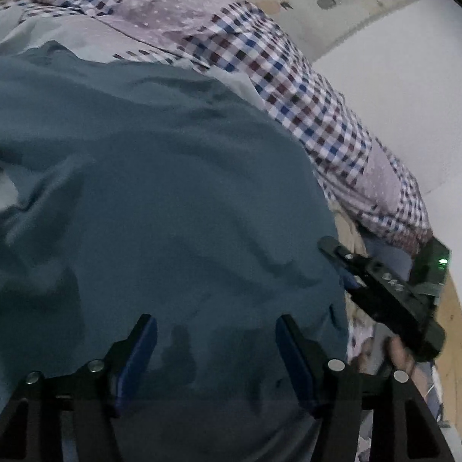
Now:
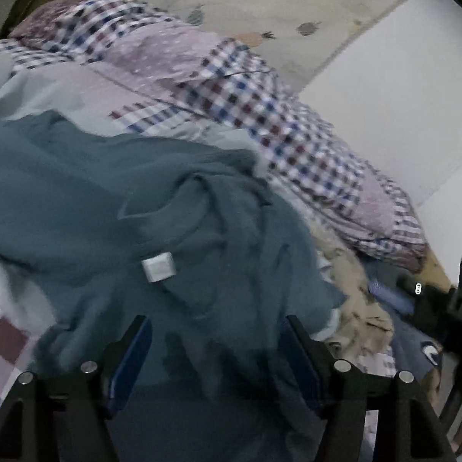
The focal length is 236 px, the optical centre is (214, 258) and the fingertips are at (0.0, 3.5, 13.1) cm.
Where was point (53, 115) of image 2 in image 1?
[52, 44]
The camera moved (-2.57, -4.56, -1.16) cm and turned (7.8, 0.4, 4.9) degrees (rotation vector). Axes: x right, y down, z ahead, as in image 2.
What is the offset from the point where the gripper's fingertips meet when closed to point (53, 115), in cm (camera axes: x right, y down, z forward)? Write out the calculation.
Same point in image 1: (52, 44)
Lens distortion: too large to triangulate
Depth by eye ≈ 14.6 cm
Right of the camera ≈ -14.6 cm
Down from the camera ≈ -12.9 cm
From the fingertips = (right, down, depth) - fingertips = (-14.6, -12.9, 14.6) - (0.0, 3.5, 13.1) = (-14.6, -16.4, 1.5) cm
If I closed now, would that point be between the fingertips? no
